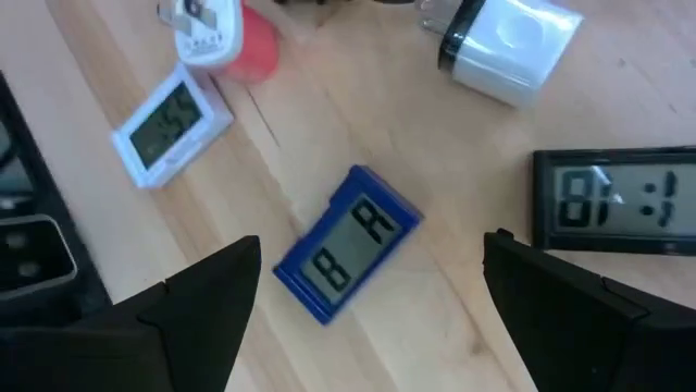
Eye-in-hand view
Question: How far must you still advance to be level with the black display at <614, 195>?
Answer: Roughly 1.7 cm.

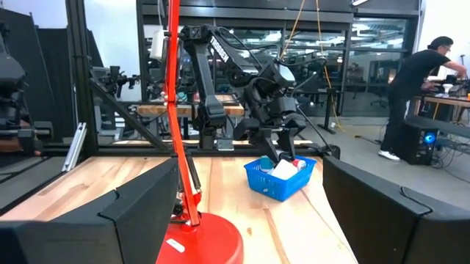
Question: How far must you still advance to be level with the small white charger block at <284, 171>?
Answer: Roughly 35.0 cm.

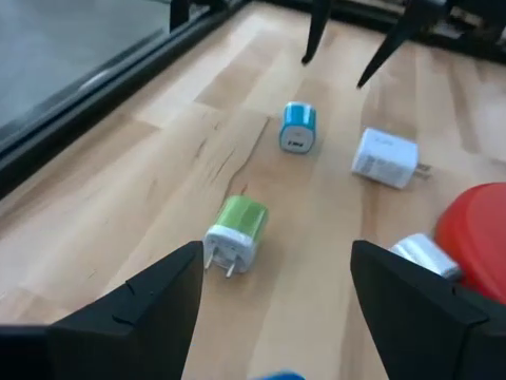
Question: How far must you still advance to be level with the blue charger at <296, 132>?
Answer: Roughly 18.1 cm.

